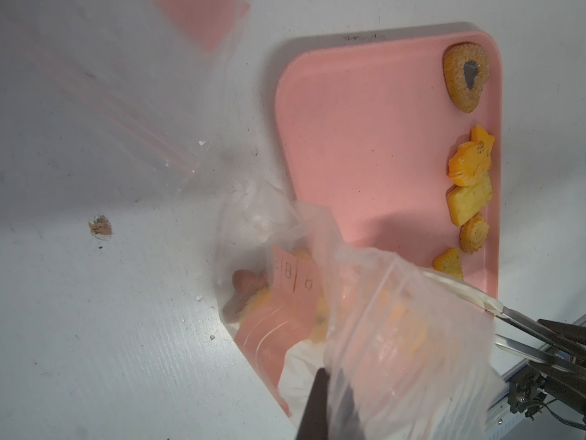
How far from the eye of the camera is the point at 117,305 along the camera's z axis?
163mm

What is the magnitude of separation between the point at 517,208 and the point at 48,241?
44.8 cm

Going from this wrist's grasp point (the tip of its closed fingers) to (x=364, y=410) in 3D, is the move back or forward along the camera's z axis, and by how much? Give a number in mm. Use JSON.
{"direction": "back", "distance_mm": 28}

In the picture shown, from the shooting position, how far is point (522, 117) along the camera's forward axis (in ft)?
0.874

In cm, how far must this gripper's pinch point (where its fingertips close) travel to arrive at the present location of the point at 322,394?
2.0

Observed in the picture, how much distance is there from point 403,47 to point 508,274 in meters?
0.313

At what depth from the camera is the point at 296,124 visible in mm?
180

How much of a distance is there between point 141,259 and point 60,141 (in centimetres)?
7.0

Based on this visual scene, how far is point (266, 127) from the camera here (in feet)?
0.574

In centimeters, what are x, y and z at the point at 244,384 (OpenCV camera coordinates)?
(-4.0, 12.9, 20.3)

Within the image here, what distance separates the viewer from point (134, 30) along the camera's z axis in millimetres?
145

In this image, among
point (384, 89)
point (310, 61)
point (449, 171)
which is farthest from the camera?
point (449, 171)

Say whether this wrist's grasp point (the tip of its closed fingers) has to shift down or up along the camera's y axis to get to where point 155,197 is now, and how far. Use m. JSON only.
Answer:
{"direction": "up", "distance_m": 0.067}

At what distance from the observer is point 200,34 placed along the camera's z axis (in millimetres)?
155

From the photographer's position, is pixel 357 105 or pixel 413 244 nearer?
pixel 357 105

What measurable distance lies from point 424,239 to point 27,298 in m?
0.298

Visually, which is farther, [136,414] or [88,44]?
[136,414]

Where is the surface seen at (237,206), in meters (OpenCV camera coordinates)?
(-0.037, -0.008, 0.177)

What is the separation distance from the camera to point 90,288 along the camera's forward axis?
0.157m

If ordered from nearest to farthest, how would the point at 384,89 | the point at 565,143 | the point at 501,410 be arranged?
the point at 384,89 < the point at 565,143 < the point at 501,410

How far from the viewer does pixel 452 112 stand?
22.7 centimetres

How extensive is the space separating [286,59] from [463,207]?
0.700 feet

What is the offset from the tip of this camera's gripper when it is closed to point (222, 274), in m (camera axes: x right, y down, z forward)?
(-0.059, -0.017, 0.089)

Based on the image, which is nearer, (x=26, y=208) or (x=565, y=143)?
(x=26, y=208)

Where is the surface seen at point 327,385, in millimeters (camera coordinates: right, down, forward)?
(11, 50, 76)

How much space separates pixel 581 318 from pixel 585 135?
368 mm

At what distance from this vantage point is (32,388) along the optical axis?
6.12 inches
